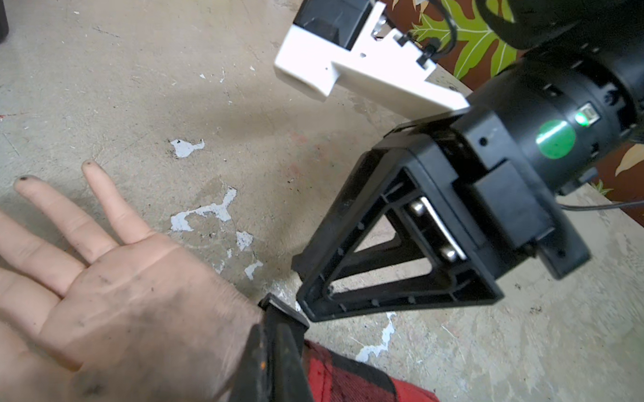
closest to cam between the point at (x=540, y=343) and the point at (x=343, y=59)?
the point at (x=343, y=59)

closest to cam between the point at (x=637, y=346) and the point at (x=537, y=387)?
the point at (x=537, y=387)

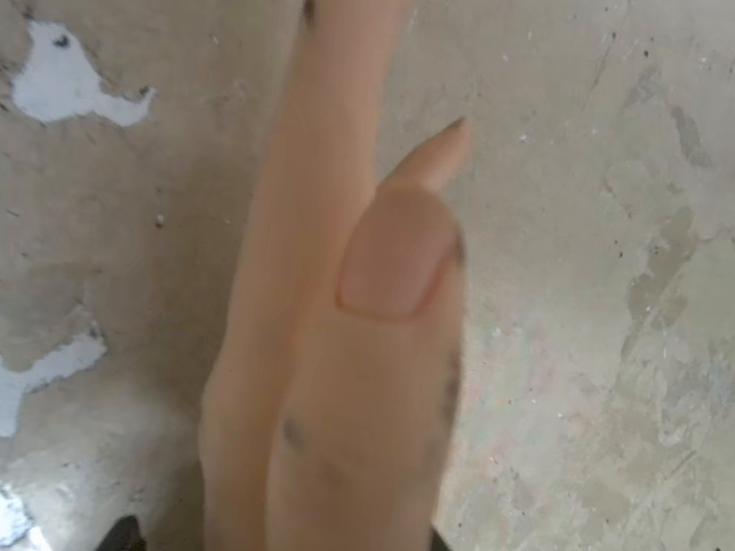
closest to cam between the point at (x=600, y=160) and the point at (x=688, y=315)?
the point at (x=600, y=160)

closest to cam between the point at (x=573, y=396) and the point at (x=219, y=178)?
the point at (x=219, y=178)

